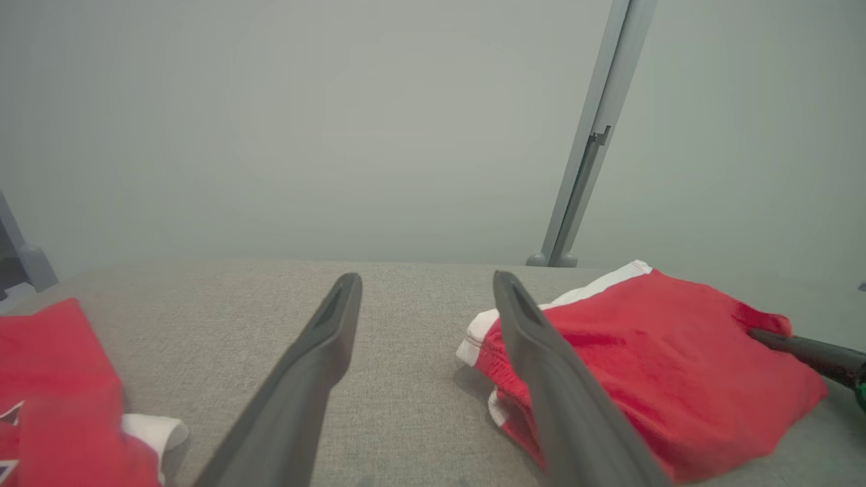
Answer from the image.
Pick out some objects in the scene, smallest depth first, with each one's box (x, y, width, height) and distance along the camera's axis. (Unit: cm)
- red cloth: [474, 266, 353, 217], 18.9 cm
- grey metal post: [527, 0, 131, 267], 59.4 cm

